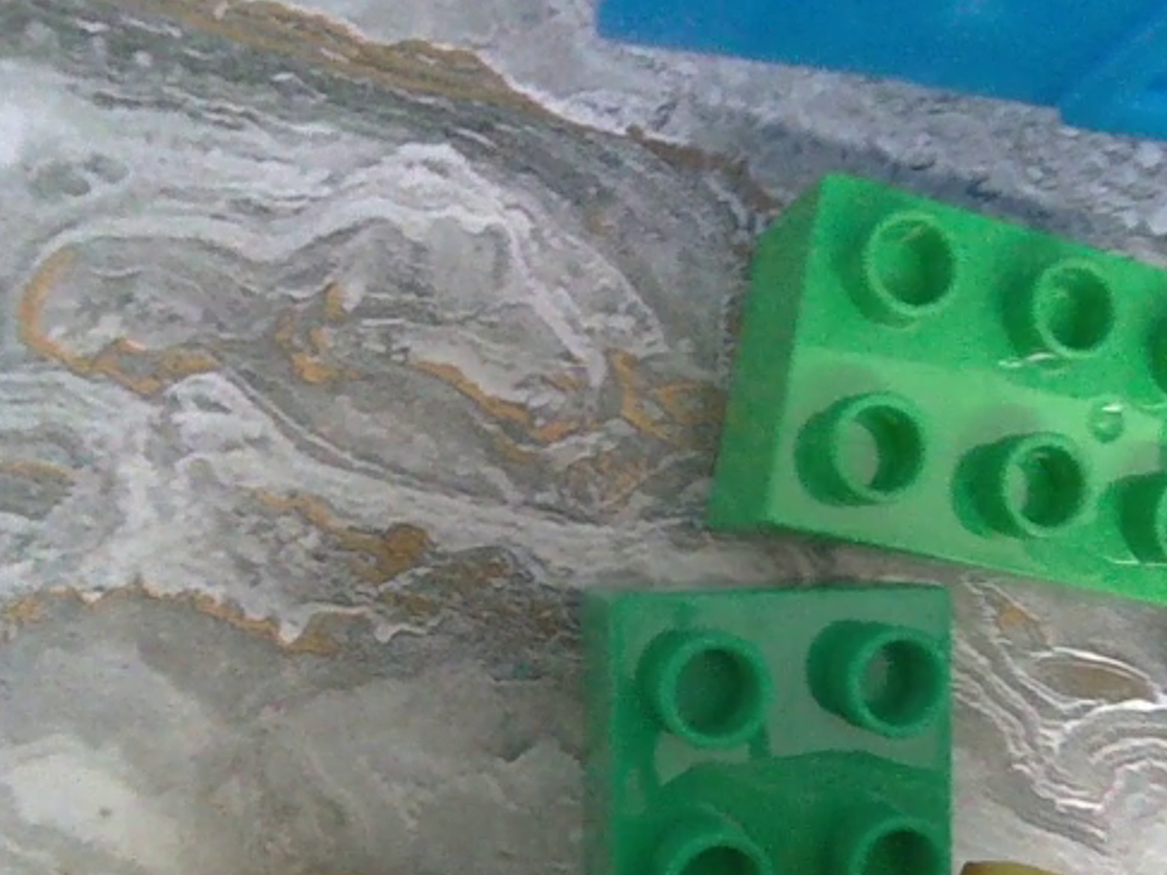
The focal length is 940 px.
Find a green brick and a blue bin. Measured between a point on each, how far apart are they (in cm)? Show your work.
Green brick: at (969, 389), depth ≈ 8.5 cm
Blue bin: at (1103, 58), depth ≈ 9.4 cm
Difference in the image plane ≈ 3.9 cm
Depth difference = 9.4 - 8.5 = 0.9 cm
Distance = √(difference in the image plane² + depth difference²) = √(3.9² + 0.9²) = 4.0 cm
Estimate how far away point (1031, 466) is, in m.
0.087
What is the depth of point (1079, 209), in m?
0.108
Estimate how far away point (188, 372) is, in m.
0.088
